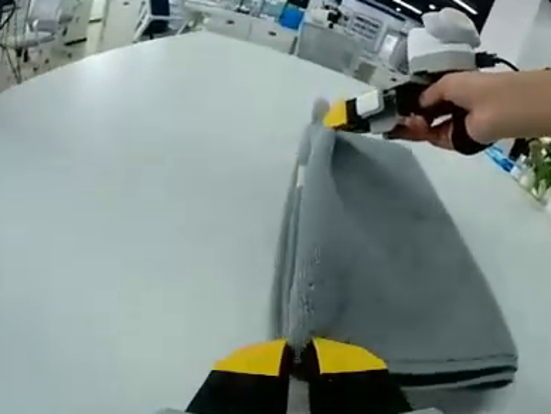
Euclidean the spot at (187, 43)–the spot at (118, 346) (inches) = 31.2
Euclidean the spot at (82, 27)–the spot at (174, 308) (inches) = 163.7
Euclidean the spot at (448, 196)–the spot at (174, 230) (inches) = 14.9
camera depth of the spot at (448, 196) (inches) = 15.4
